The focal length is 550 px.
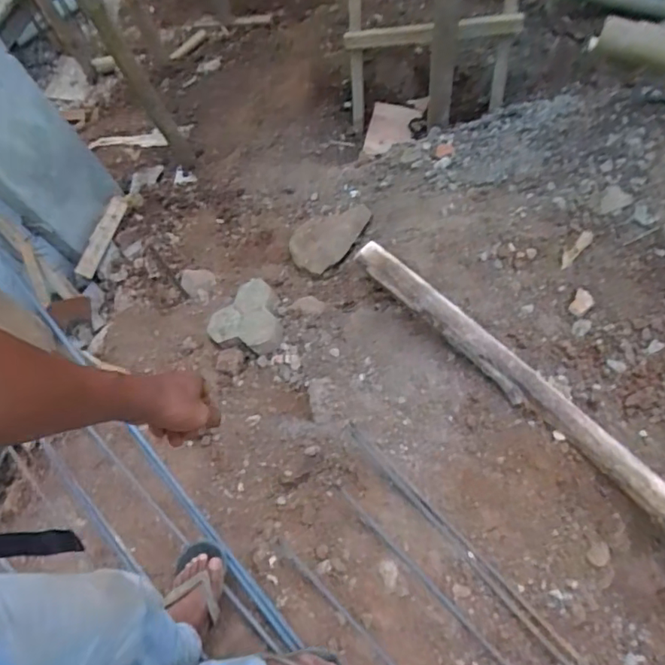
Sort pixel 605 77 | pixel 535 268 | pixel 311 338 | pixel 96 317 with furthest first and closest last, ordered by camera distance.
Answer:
pixel 96 317 → pixel 605 77 → pixel 311 338 → pixel 535 268

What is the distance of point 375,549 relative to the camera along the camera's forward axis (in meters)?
1.02

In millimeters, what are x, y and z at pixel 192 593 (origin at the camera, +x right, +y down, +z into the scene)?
(-259, 481, 1018)

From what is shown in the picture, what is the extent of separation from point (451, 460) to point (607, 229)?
0.57 meters

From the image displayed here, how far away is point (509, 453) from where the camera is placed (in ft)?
3.33

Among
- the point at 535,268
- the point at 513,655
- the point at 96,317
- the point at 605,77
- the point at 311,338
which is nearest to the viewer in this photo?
the point at 513,655

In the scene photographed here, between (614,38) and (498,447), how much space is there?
822mm

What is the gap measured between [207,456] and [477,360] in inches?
26.49

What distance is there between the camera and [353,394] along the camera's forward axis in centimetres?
119.9

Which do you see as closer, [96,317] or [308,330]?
[308,330]

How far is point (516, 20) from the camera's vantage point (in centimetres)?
156.7

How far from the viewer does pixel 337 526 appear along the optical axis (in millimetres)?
1077

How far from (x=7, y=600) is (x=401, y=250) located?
0.99 m

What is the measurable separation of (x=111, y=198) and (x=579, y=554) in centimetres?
177.1

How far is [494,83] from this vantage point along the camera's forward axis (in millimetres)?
1838

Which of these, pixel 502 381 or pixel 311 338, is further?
pixel 311 338

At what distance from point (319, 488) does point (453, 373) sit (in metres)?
0.37

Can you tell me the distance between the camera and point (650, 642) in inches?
42.85

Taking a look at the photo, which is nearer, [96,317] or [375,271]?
[375,271]

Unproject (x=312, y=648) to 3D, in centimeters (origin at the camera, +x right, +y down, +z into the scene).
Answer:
(-3.6, 56.7, 98.9)

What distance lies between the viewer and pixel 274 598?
1060 mm

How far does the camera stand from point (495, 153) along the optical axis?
1398mm

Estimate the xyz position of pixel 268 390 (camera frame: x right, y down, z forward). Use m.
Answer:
(-0.158, 0.145, 1.370)
